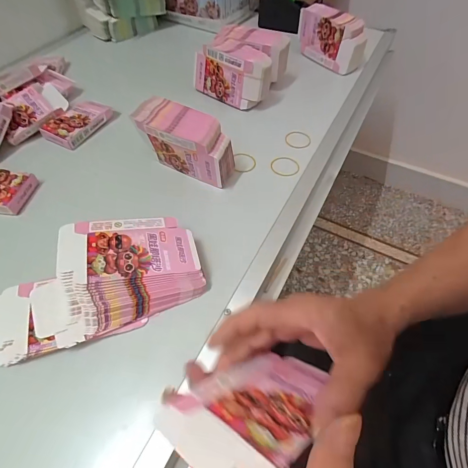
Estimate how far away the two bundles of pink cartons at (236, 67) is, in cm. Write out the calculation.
Edges: (195, 66), (286, 66)
Real size ≈ 17.6 cm
Size in the image = 286 - 195 = 91 px
Focal length ≈ 310 px
Distance = focal length * real size / size in the image = 310 * 17.6 / 91 = 60.0 cm
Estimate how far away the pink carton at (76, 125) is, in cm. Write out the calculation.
Edges: (53, 142), (99, 103)
Real size ≈ 10.5 cm
Size in the image = sqrt((99 - 53)^2 + (142 - 103)^2) = 60 px
Distance = focal length * real size / size in the image = 310 * 10.5 / 60 = 54.2 cm
